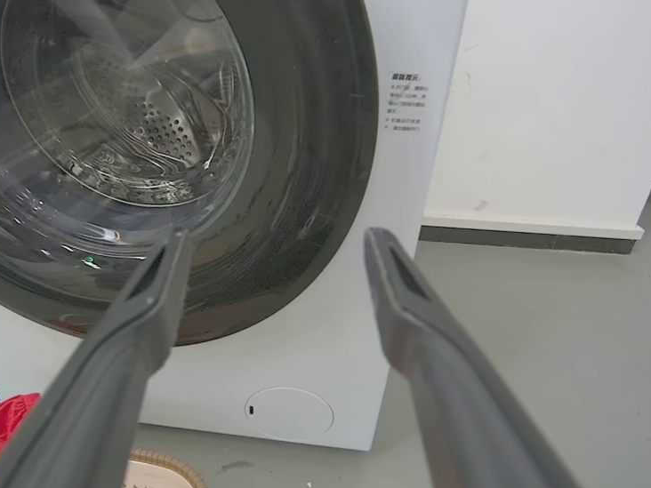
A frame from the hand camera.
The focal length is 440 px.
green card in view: No.
depth reading for the white washing machine at (414, 8): 13 inches.
the spot at pixel (354, 304) depth estimate: 19 inches.
grey floor pixel: (592, 345)
